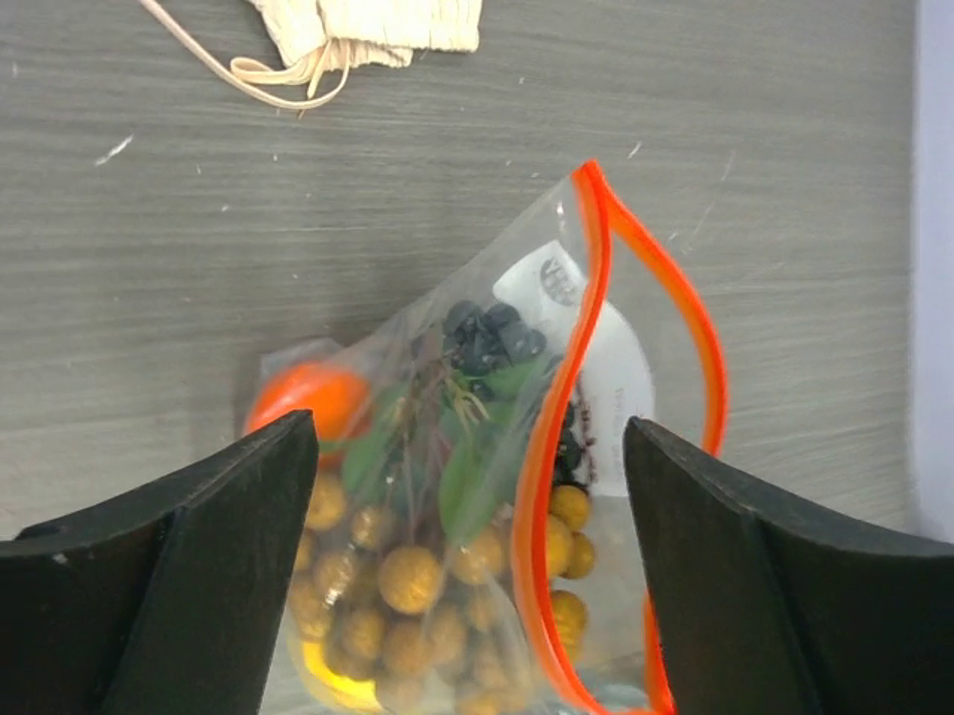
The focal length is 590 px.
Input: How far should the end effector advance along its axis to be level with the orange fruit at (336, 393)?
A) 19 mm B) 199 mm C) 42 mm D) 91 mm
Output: D) 91 mm
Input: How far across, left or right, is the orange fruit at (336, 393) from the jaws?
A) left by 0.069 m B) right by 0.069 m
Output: A) left by 0.069 m
